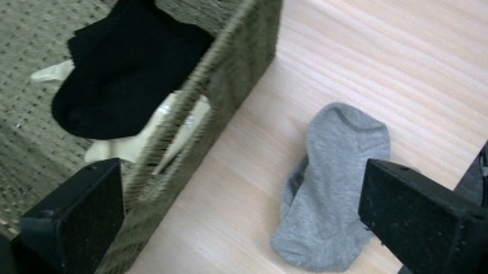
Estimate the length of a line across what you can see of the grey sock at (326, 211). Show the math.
Physical size ≈ 13.7 cm
Edge pixels: (312, 272), (351, 105)
Size in pixels = √((351 − 312)² + (272 − 105)²) = 171 px
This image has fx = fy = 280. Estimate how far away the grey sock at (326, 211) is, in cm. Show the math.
Depth = focal length × physical size / size in pixels = 280 × 13.7 / 171 = 22.4 cm
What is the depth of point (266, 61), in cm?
24.8
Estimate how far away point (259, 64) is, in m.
0.229
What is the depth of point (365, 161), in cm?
22.2
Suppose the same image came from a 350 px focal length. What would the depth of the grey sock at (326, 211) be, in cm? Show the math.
Depth = focal length × physical size / size in pixels = 350 × 13.7 / 171 = 28.0 cm
